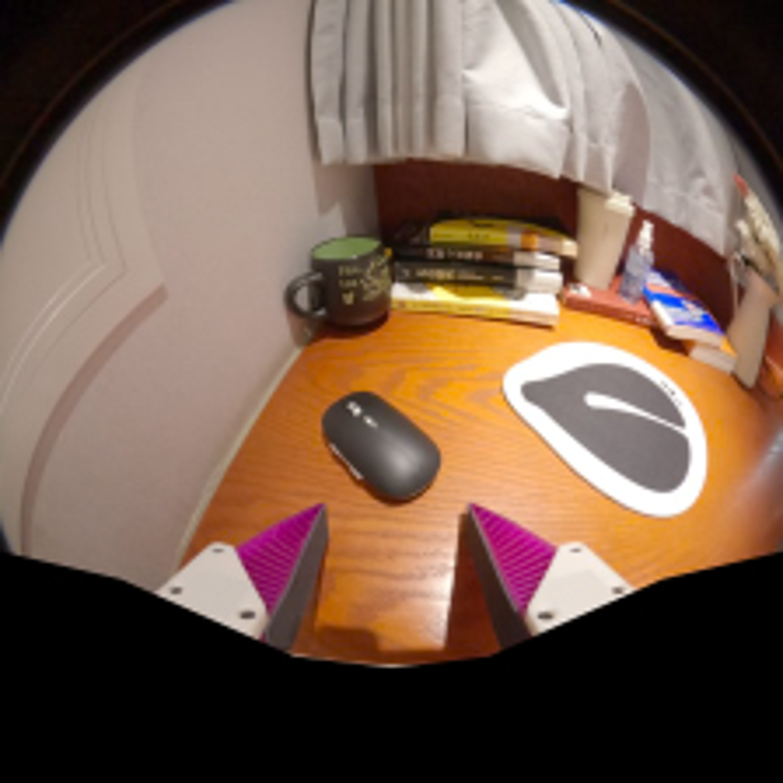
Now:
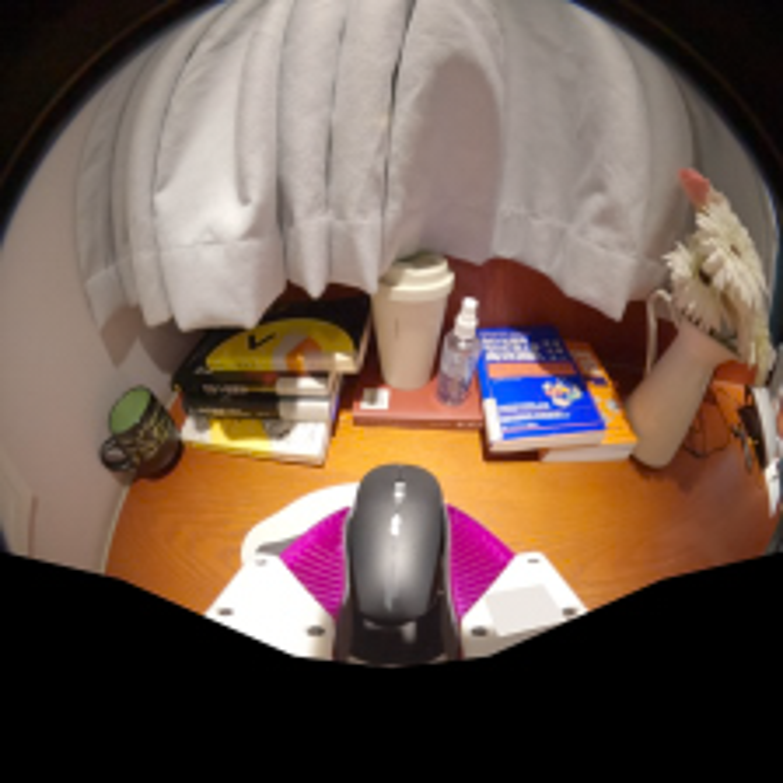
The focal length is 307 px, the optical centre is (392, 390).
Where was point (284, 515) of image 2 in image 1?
[536, 360]
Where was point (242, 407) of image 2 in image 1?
[476, 271]
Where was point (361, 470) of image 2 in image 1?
[585, 335]
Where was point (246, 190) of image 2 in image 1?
[561, 98]
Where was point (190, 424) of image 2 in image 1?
[401, 288]
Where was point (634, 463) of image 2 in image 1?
[735, 379]
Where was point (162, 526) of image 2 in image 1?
[372, 378]
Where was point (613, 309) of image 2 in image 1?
[719, 246]
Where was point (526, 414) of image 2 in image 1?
[680, 314]
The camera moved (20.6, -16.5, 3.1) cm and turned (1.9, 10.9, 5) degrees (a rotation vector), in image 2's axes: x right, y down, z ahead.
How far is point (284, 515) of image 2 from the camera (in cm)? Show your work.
Match in image 1: (536, 360)
Lens distortion: too large to triangulate
Depth ~ 29.4 cm
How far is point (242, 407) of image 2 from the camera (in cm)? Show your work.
Match in image 1: (476, 271)
Lens distortion: too large to triangulate
Depth ~ 34.2 cm
